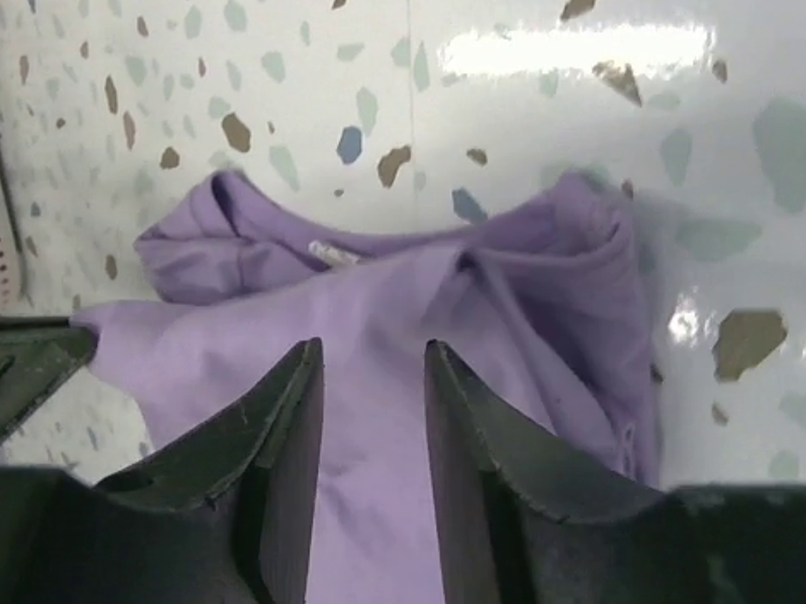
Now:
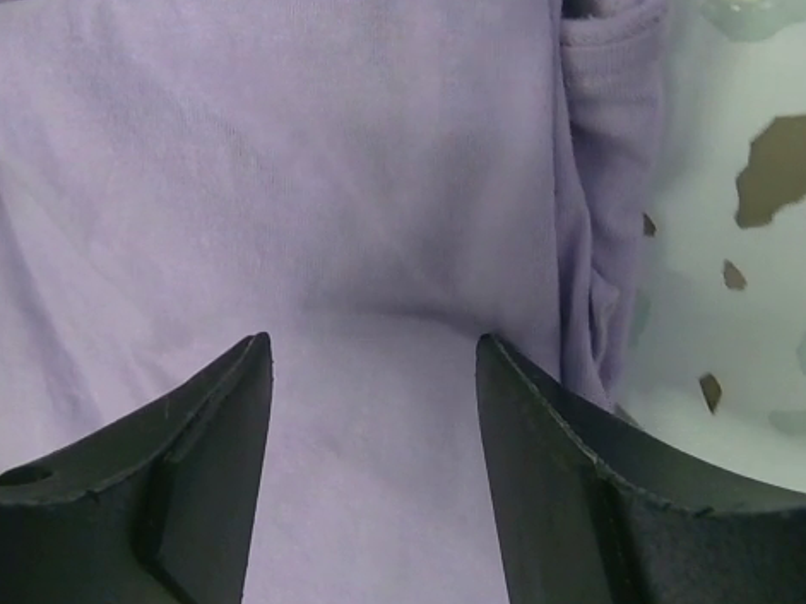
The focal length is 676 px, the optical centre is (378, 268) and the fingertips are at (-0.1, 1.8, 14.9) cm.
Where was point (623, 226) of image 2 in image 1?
[631, 375]
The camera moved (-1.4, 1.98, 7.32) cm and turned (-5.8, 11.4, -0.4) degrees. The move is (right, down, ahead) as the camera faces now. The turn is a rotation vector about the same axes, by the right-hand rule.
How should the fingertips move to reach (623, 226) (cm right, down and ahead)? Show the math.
Match in image 1: (631, 375)
Lens distortion: small
Without the rotation = (631, 375) rotated by (5.8, -11.4, 0.4) degrees = (484, 303)
Shift in x = 484 − 623 = -139 px
Pixels from centre = 484 − 378 = 106 px
Depth = (focal length × move right − pixels from centre × move ahead) / shift = (676 × (-1.4) − 106 × 7.32) / (-139) = (-946.4 − 775.92) / (-139) = -1722.32 / (-139) = 12.4 cm
Right of the camera = (x − centre x) × depth / focal length = (623 − 378) × 12.4 / 676 = 4.5 cm
Down from the camera = (y − centre y) × depth / focal length = (226 − 268) × 12.4 / 676 = -0.8 cm
Offset = (right, down, depth) − fingertips = (4.5, -0.8, 12.4) − (-0.1, 1.8, 14.9) = (4.6, -2.6, -2.5) cm
Would the fingertips close on that exact spot? no
